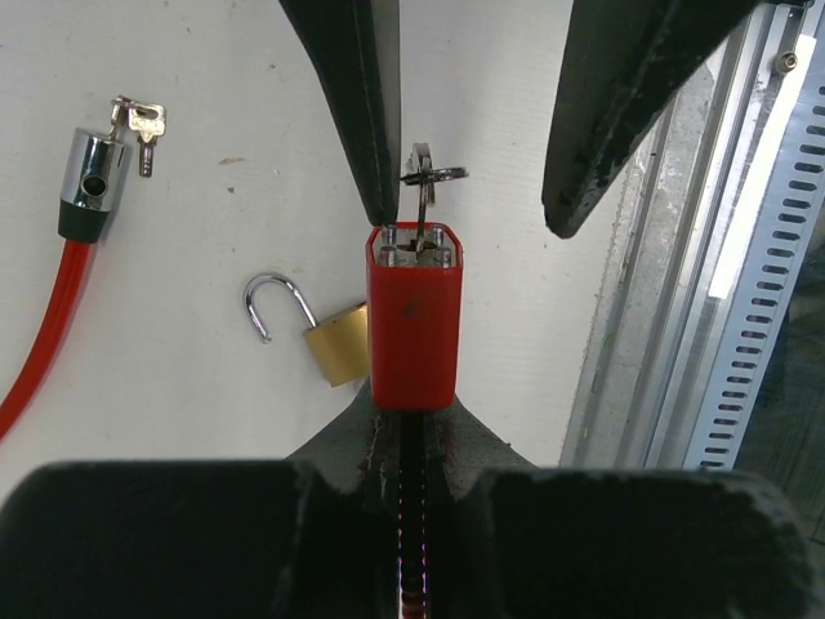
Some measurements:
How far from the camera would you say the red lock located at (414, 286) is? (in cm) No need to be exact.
It's about 9 centimeters away.
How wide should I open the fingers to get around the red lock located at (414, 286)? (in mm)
17 millimeters or so.
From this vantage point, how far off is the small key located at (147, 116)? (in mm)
280 millimeters or so.
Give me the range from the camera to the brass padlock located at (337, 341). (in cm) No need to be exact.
It's about 31 centimeters away.
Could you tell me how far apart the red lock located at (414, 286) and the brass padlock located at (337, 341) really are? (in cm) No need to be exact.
Straight line: 22 centimeters.
